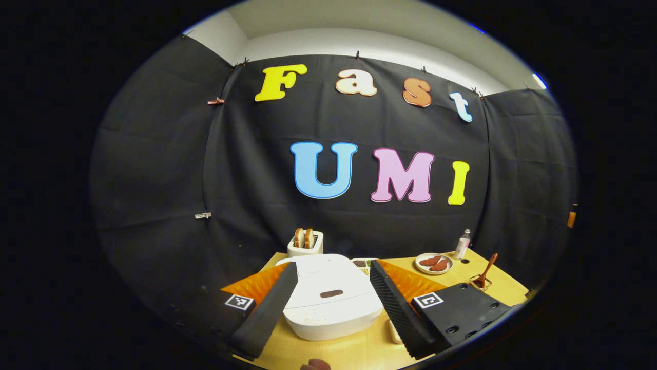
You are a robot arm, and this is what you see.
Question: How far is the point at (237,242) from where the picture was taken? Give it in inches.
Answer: 32.6 in

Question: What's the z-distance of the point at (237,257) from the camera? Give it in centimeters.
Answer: 82.6 cm

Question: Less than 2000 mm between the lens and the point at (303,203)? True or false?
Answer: True

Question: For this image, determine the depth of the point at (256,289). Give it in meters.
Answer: 0.082 m

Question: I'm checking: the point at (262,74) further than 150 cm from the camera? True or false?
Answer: False

